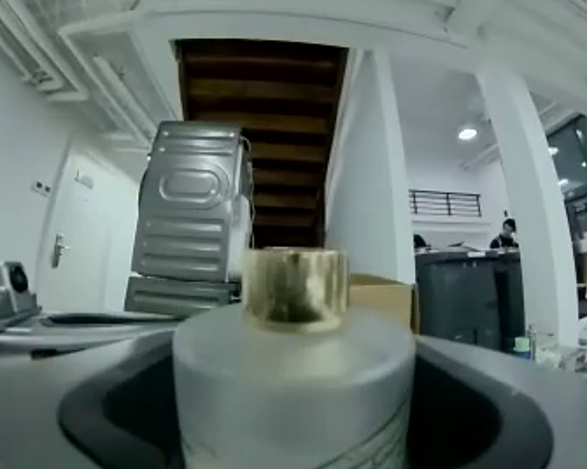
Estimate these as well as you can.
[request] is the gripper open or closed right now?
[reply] it looks at least partly open, with something between its dark jaws.
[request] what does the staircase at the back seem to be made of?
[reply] dark brown wood
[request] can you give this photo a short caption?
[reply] close-up from a gripper in a white-walled room
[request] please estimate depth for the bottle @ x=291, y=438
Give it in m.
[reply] about 0.07 m
